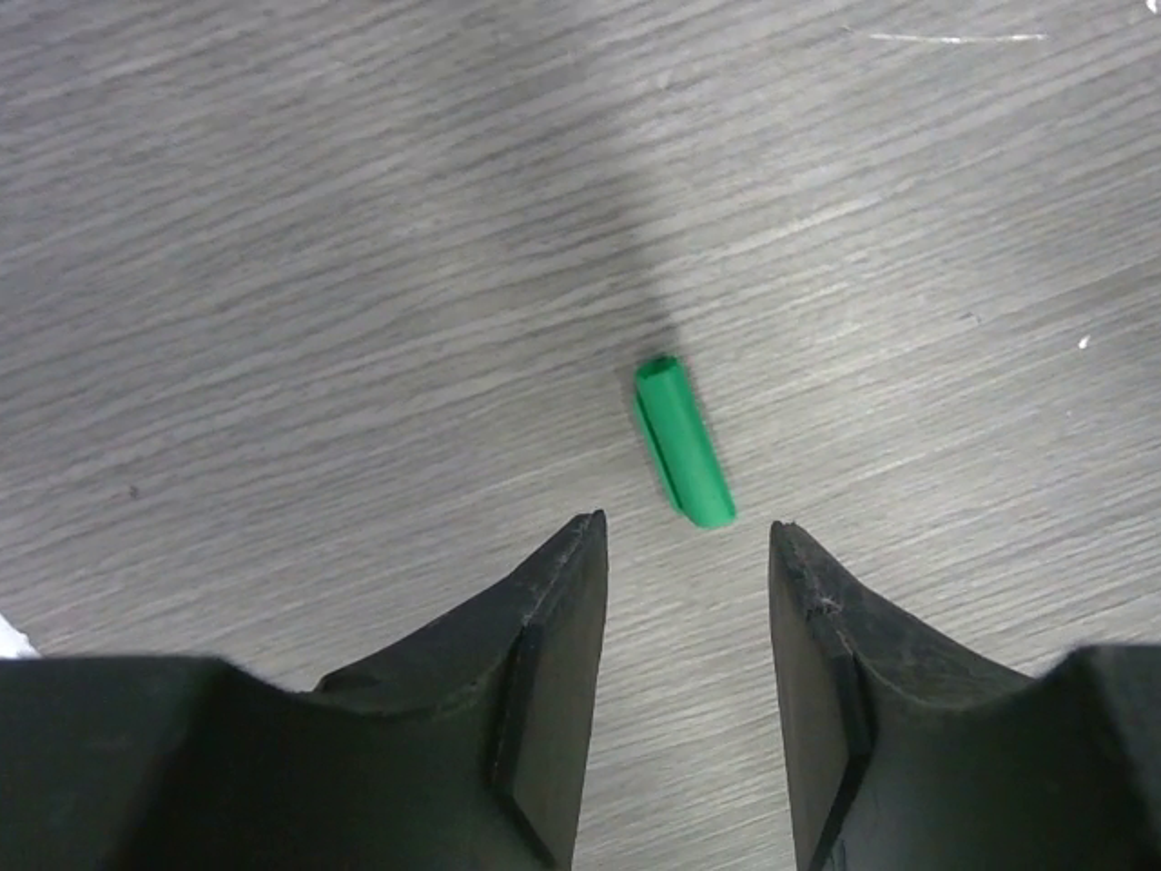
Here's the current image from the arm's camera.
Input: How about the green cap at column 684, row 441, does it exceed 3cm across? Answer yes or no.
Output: No.
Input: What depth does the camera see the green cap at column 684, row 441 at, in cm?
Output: 17.7cm.
